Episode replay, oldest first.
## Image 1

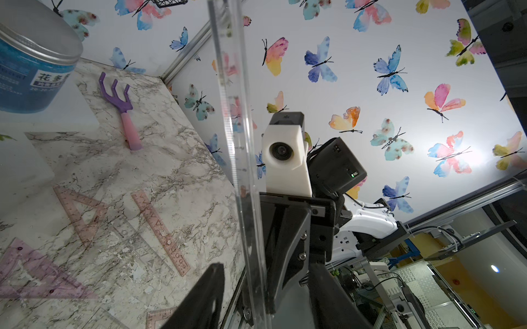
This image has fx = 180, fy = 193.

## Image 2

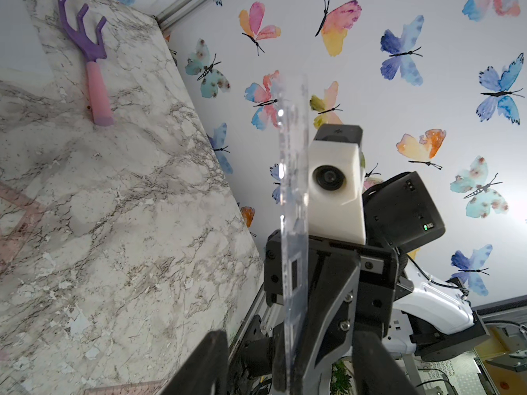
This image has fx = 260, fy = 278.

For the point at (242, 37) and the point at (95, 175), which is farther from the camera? The point at (242, 37).
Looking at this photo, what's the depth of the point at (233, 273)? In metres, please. About 0.650 m.
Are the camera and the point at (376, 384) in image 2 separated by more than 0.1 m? No.
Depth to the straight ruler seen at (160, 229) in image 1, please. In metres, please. About 0.425 m.
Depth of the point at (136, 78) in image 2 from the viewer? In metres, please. About 0.569 m.
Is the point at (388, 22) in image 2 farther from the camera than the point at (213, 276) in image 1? Yes.
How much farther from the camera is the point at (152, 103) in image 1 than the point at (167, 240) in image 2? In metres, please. 0.128 m.
